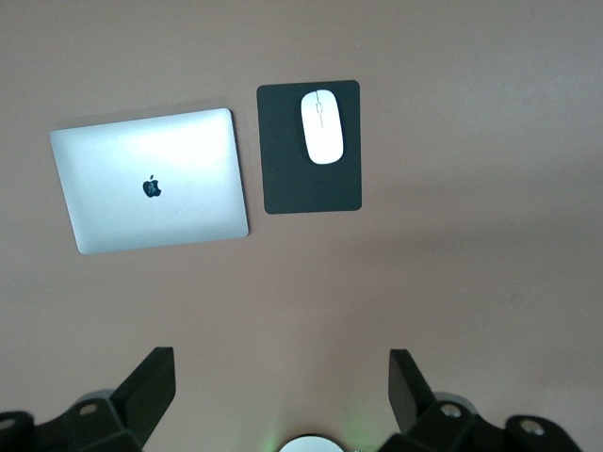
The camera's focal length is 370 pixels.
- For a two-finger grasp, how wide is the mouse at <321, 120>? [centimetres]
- 5.9 centimetres
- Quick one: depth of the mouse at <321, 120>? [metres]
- It's 0.570 metres away.
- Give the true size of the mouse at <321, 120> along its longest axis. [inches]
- Estimated 4.5 inches.
